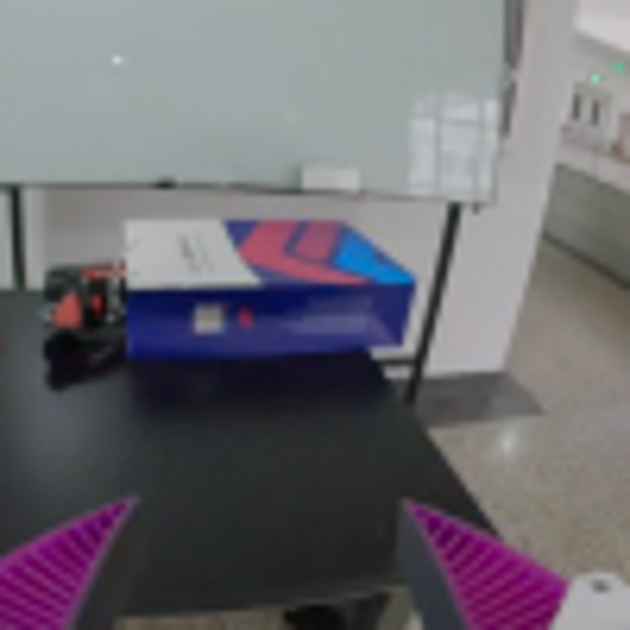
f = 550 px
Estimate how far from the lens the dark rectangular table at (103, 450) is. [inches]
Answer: 20.7
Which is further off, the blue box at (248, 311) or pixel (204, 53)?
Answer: pixel (204, 53)
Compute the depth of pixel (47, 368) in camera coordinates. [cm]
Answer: 63.8
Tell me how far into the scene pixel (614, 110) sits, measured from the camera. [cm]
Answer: 379.5
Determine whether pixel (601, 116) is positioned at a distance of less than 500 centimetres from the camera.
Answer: yep
